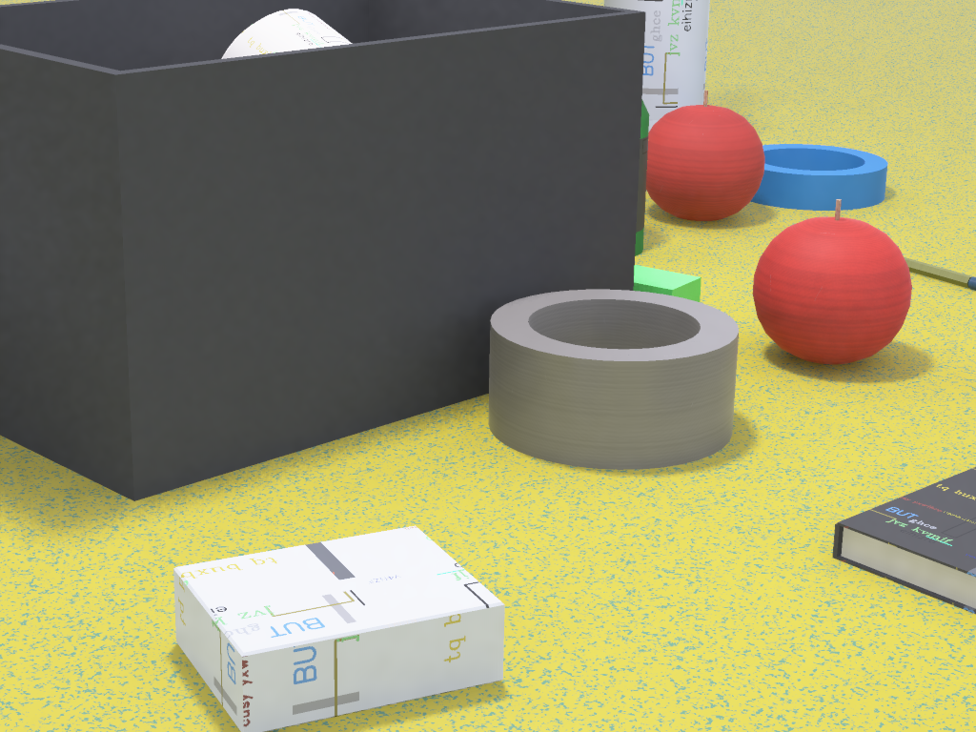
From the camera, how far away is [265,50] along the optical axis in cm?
88.2

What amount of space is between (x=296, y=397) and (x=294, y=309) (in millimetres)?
39

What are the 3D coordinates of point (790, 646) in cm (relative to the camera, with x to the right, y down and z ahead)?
(10.2, 9.5, 62.5)

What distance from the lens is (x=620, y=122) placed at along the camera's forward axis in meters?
0.89

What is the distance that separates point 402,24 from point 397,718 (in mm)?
517

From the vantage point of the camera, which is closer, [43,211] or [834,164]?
[43,211]

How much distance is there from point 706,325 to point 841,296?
0.10m

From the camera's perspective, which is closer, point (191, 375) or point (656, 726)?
point (656, 726)

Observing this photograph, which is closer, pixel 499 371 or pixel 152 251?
pixel 152 251

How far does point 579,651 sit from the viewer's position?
61.9 cm

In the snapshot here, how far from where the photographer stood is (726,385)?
796 mm

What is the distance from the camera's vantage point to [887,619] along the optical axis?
0.65 m

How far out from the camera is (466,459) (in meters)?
0.79

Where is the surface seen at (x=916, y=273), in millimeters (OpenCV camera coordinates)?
(252, -55, 1088)

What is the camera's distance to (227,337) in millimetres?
750

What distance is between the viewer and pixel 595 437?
775 mm

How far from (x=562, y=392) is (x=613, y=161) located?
6.49 inches
